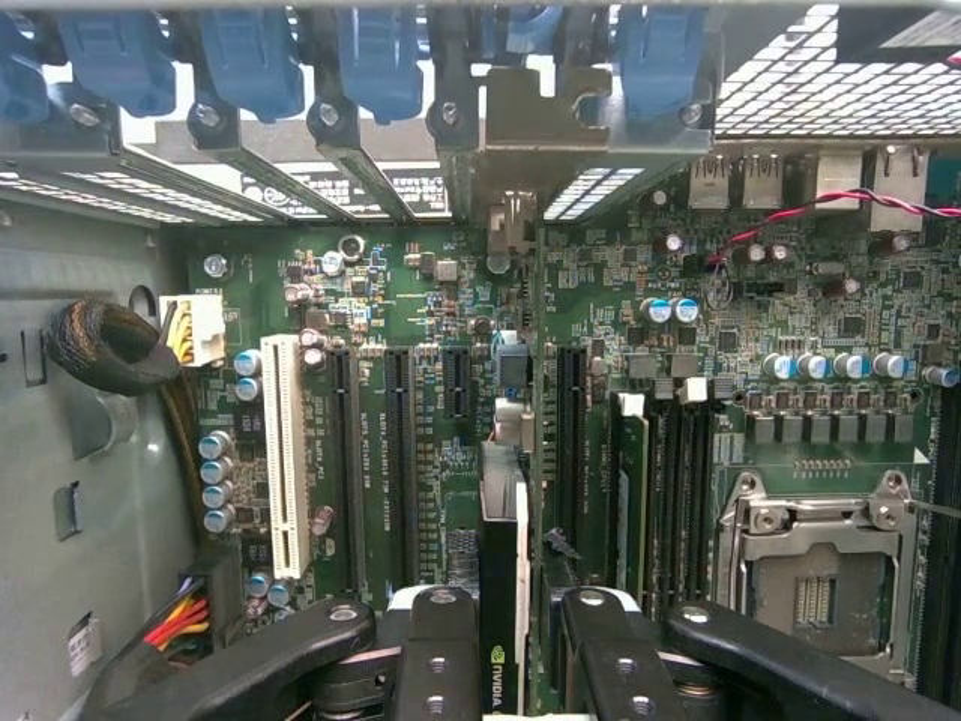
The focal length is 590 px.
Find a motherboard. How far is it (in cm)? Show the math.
Pixel: (718, 427)
Endpoints: (209, 472), (939, 421)
Apparent size = √((939 - 209)² + (472 - 421)²) = 732 px
True size ≈ 27.0 cm
Depth = focal length × true size / apparent size = 590 × 27.0 / 732 = 21.8 cm
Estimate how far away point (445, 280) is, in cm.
21.0
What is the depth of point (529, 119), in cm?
9.9
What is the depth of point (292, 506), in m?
0.21
